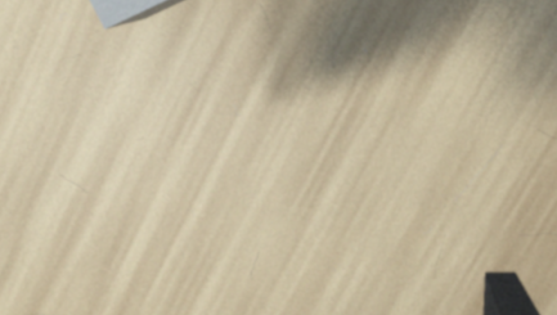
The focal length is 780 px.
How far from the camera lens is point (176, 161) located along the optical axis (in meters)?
0.298

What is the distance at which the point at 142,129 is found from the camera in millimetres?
296

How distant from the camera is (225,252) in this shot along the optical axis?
304 mm

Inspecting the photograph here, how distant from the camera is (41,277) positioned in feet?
1.039

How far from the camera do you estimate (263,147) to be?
29.2cm

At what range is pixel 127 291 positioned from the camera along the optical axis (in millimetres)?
314

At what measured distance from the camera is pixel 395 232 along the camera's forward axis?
0.293 m

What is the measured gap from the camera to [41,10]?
0.951ft
